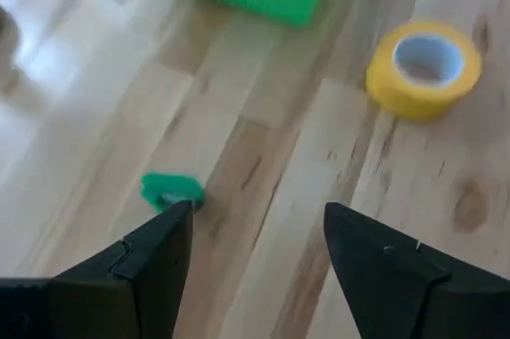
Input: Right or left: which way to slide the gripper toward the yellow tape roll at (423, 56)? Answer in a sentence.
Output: In this image, the yellow tape roll at (423, 56) sits on the gripper's right.
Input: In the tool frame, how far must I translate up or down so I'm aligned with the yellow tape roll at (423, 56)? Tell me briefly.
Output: It's 0.053m up.
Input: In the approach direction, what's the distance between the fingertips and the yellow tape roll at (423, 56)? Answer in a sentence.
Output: In the gripper's forward direction, the gap from the tips to the yellow tape roll at (423, 56) measures 0.137m.
